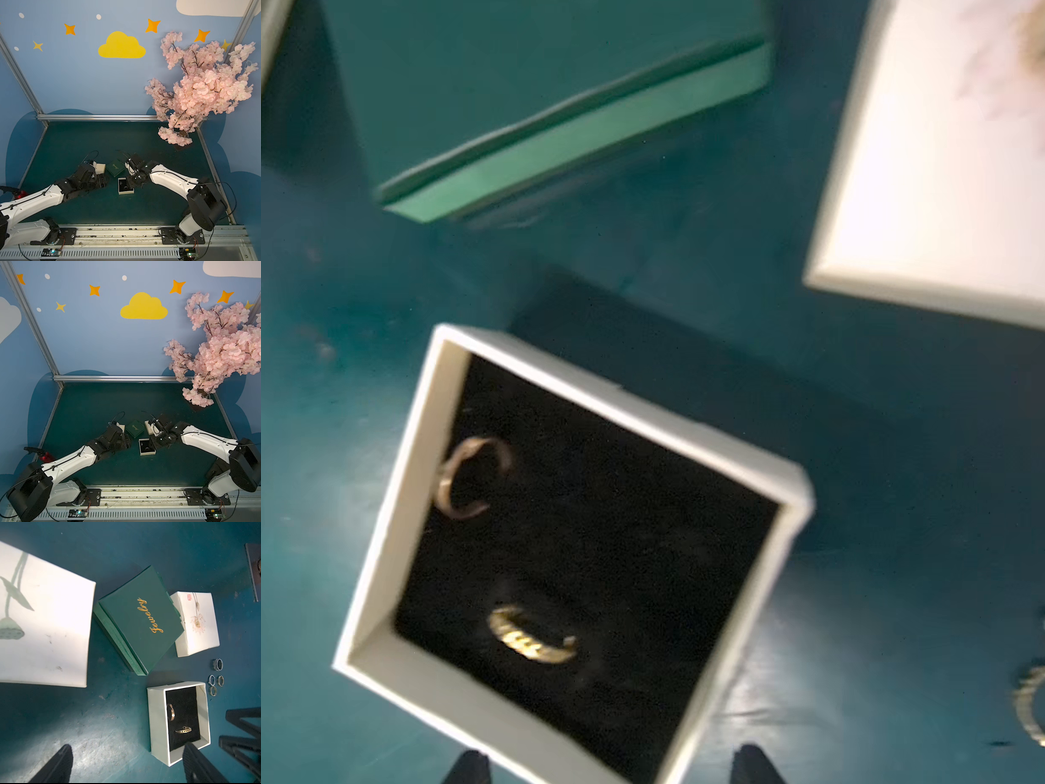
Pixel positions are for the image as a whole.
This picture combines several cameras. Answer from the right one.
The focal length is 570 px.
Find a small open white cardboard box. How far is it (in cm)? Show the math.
Location: (394, 512)
Edge pixels: (382, 502), (738, 669)
Apparent size = sqrt((738 - 382)^2 + (669 - 502)^2) = 393 px
Actual size: about 8.8 cm
Depth = focal length * actual size / apparent size = 570 * 8.8 / 393 = 12.8 cm
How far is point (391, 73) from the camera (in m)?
0.117
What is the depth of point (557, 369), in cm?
13.3
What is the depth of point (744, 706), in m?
0.153
